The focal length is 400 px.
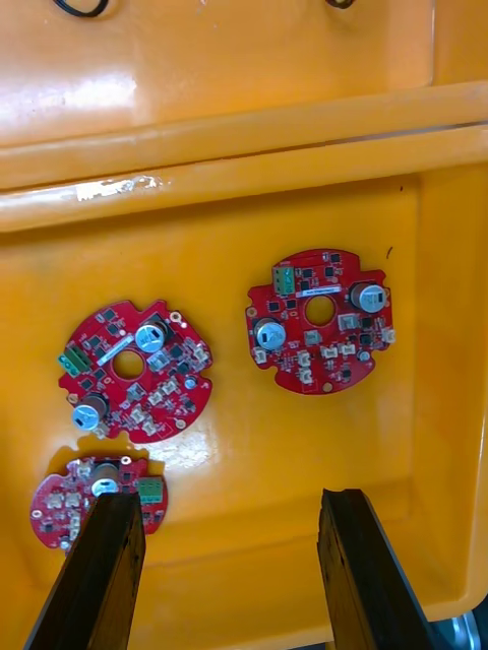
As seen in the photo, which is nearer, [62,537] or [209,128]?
[209,128]

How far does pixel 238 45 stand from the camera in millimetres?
201

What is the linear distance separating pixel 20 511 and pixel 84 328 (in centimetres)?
15.2

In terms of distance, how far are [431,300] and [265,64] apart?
16.3cm

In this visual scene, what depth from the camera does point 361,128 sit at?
15.8 cm

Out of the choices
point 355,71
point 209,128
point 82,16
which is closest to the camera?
point 209,128

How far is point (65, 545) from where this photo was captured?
27.2cm

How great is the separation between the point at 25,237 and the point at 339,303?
185 millimetres

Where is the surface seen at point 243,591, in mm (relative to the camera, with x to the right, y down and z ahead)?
(7, 202, 289)

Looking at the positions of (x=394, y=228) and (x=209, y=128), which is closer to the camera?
(x=209, y=128)

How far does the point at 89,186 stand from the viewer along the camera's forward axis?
0.156 metres

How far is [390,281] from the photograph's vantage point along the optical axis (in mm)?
251

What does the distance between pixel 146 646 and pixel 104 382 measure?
185 mm

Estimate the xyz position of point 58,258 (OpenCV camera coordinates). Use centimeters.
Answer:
(-10.0, -3.2, 22.6)

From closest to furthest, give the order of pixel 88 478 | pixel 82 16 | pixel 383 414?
pixel 82 16 < pixel 88 478 < pixel 383 414

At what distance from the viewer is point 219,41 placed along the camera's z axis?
7.85 inches

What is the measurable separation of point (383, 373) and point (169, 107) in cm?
21.1

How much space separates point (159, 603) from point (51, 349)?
0.204m

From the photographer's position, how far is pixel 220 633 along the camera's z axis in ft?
0.878

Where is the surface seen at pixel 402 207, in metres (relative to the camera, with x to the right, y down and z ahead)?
(0.100, -0.064, 0.237)

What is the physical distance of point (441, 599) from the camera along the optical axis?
10.24 inches

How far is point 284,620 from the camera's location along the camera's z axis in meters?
0.269
